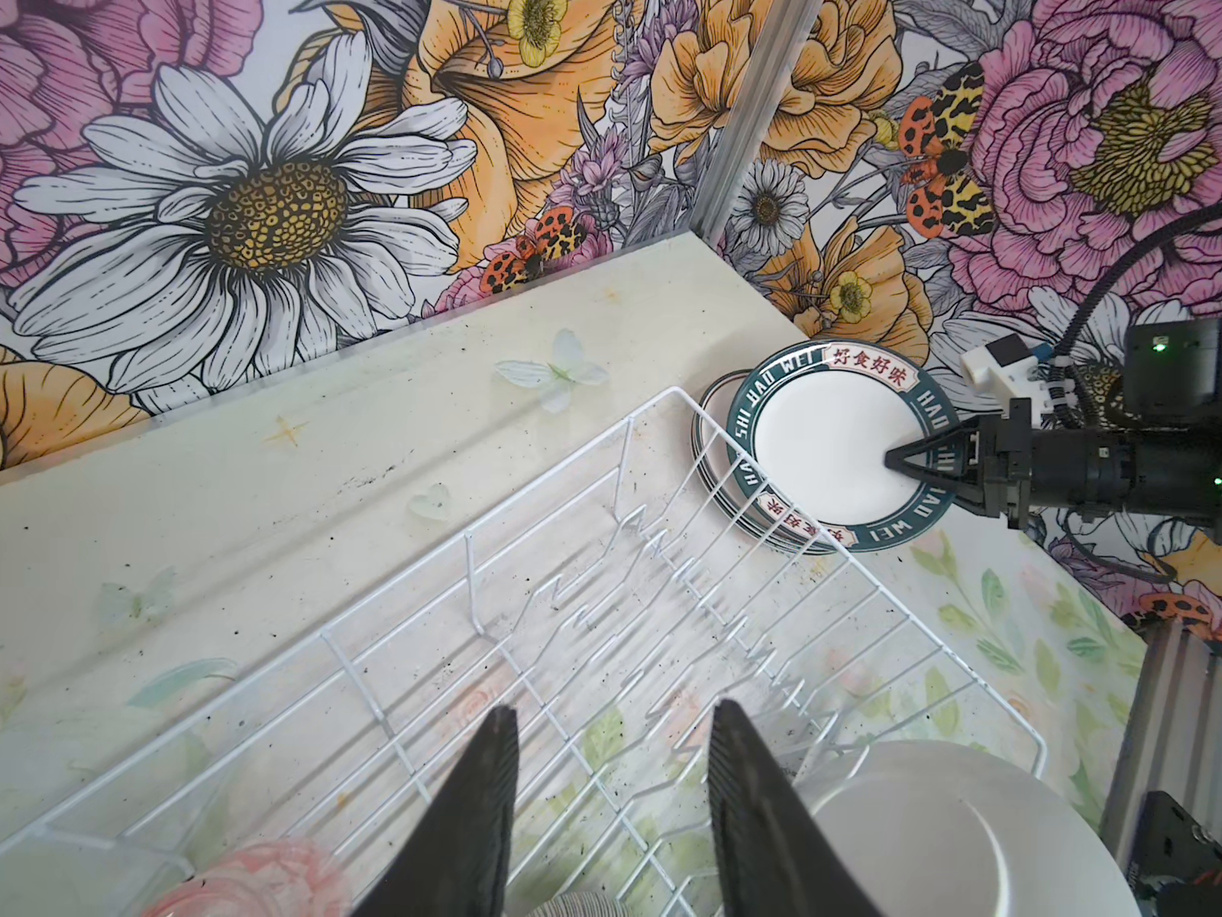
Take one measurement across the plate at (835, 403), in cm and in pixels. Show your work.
Physical size: about 17.9 cm
Edges: (833, 536), (849, 340)
Size in the image = sqrt((849 - 833)^2 + (536 - 340)^2) = 197 px
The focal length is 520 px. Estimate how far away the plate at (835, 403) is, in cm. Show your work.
Depth = focal length * physical size / size in the image = 520 * 17.9 / 197 = 47.2 cm
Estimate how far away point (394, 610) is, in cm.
38.0
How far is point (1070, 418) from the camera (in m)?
0.413
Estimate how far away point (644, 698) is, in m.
0.389
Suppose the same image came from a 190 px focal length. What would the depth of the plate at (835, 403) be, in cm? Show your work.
Depth = focal length * physical size / size in the image = 190 * 17.9 / 197 = 17.3 cm
